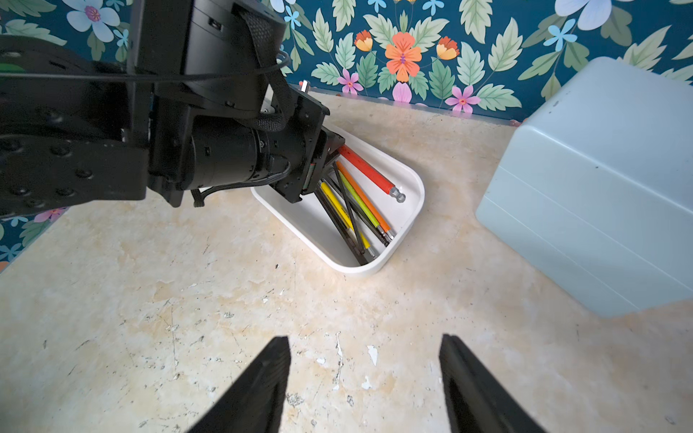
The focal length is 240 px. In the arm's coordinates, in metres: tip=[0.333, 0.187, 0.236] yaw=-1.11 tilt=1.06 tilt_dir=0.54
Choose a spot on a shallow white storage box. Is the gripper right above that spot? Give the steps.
Shallow white storage box: at (412, 179)
Spot straight below the gripper: (382, 374)
Error right in the picture ≈ 0.058 m
Error up in the picture ≈ 0.208 m
Picture right, in the arm's axes = (cos(yaw), sin(yaw)) = (cos(-1.11), sin(-1.11)) = (0.445, -0.896)
Picture up, in the arm's axes = (-sin(yaw), cos(yaw)) = (0.896, 0.445)
Move = error right × picture right + error up × picture up = 0.058 × (0.445, -0.896) + 0.208 × (0.896, 0.445) = (0.212, 0.041) m
Goal = tip + move = (0.333, 0.187) + (0.212, 0.041) = (0.545, 0.228) m
Distance to move = √(0.212² + 0.041²) = 0.216 m
Lined up (within 0.02 m)? 0.216 ≥ 0.02, so no
